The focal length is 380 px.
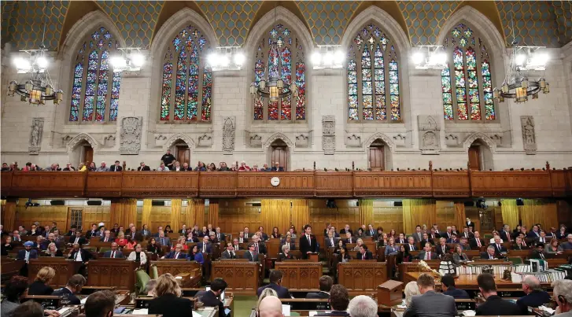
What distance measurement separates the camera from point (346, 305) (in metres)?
3.57

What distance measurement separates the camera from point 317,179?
13.3 meters

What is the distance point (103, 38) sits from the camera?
55.7 ft

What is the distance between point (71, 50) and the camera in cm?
1662

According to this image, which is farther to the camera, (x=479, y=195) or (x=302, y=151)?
(x=302, y=151)

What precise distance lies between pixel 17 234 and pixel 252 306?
26.7ft

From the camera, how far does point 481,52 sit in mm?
16641

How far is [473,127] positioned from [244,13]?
10805mm

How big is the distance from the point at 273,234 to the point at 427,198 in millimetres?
5809

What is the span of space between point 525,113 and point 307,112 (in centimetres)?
888

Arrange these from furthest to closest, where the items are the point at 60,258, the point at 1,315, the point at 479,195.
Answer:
the point at 479,195
the point at 60,258
the point at 1,315

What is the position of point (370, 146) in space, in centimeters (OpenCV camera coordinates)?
(361, -51, 1620)

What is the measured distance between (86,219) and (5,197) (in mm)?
2709

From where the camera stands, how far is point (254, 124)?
16188 mm

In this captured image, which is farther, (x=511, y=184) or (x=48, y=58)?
(x=48, y=58)

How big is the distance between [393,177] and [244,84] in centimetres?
716

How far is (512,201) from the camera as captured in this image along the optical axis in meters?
14.2

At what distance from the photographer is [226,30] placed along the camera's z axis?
16.1 m

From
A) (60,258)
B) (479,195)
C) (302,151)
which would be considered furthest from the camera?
(302,151)

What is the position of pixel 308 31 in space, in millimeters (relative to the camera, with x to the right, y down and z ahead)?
(987, -5511, 16344)

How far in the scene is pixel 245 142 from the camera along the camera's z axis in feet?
51.0

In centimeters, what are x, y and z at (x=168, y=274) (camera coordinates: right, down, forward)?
(-121, 120, 391)
